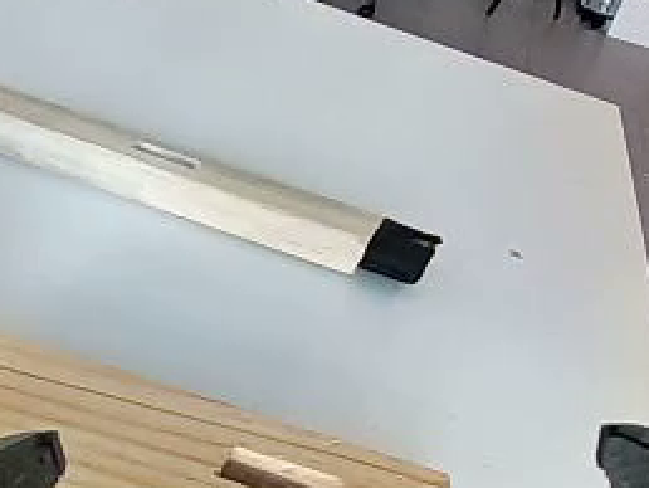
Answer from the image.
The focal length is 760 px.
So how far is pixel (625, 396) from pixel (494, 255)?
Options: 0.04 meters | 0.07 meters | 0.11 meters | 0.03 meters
0.11 meters
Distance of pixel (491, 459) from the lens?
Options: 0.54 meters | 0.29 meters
0.29 meters
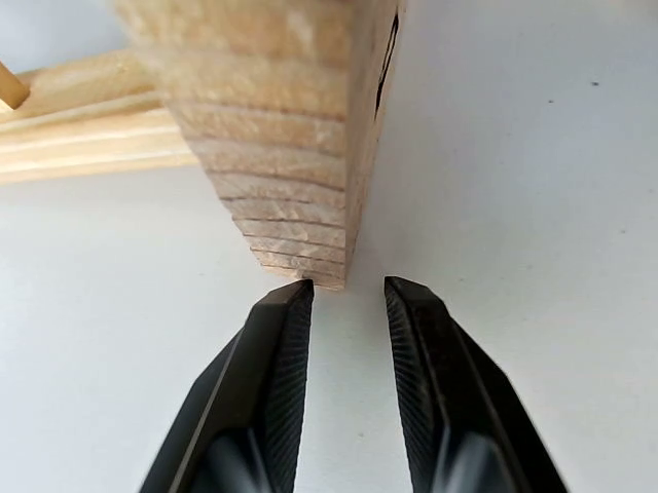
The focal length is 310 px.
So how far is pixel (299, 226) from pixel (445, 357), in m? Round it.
0.04 meters
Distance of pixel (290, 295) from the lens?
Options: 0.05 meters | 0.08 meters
0.08 meters
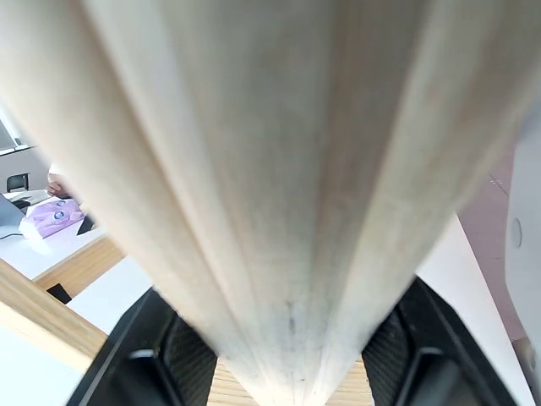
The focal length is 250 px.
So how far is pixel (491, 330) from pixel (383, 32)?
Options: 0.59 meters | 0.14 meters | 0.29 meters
0.29 meters
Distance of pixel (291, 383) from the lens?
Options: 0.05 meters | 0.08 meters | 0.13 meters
0.08 meters
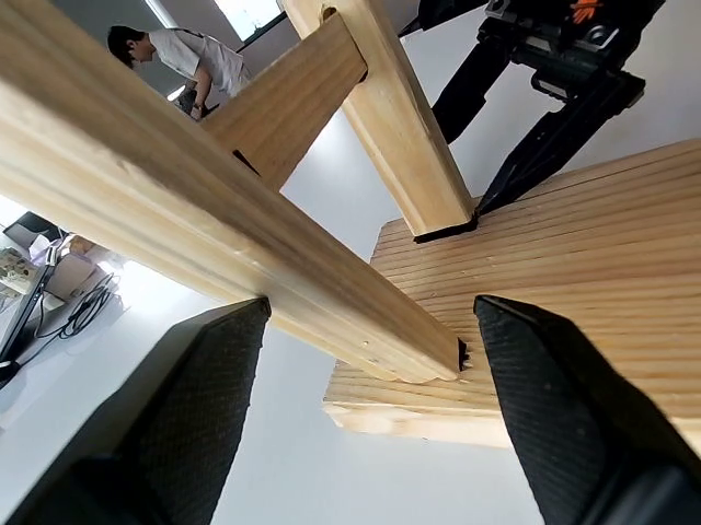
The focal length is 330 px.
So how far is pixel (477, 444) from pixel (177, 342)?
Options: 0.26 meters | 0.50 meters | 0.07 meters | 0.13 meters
0.13 meters
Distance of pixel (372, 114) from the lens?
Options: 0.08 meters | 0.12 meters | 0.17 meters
0.17 meters
